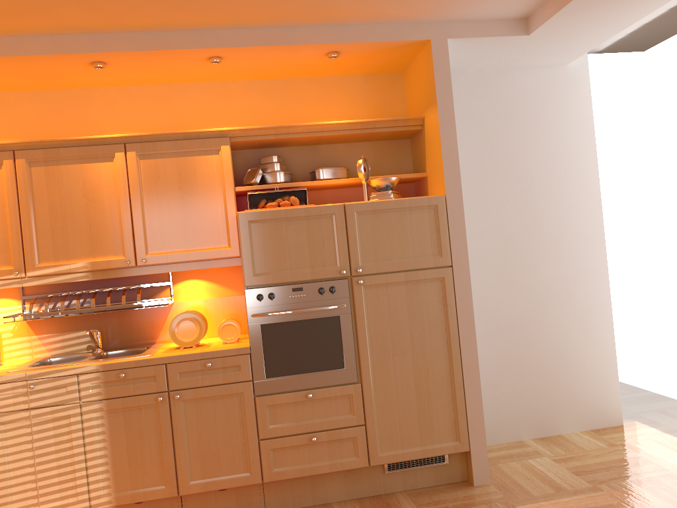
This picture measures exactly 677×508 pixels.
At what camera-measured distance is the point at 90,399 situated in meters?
3.08

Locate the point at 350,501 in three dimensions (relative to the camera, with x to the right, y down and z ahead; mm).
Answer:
(70, 1415, 3350)

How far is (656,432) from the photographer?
3991mm

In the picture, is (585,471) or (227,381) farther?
(585,471)

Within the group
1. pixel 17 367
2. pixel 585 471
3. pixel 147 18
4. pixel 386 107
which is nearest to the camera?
pixel 147 18

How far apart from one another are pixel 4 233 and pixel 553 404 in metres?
3.68

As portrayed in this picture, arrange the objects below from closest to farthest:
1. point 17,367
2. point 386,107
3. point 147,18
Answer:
point 147,18
point 17,367
point 386,107

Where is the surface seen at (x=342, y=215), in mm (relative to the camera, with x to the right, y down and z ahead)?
(20, -218, 3300)

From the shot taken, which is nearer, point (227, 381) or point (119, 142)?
point (227, 381)

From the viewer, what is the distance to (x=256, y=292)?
10.6 ft

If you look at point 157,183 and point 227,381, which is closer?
point 227,381

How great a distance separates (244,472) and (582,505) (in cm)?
179

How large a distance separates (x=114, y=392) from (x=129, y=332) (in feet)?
2.13

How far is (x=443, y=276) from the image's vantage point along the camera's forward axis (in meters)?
3.39

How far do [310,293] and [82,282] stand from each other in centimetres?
149

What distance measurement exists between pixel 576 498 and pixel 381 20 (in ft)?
9.23

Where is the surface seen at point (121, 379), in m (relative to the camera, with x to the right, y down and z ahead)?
(-1.15, 0.66, 3.10)

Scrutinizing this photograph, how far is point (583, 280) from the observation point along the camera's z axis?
4.17 metres

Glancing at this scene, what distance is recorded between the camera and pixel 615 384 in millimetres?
4197

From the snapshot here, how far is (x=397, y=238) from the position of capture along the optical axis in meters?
3.36

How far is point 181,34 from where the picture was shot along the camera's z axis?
3.18 m

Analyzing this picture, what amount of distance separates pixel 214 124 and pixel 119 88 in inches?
24.4

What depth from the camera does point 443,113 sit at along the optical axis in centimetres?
340
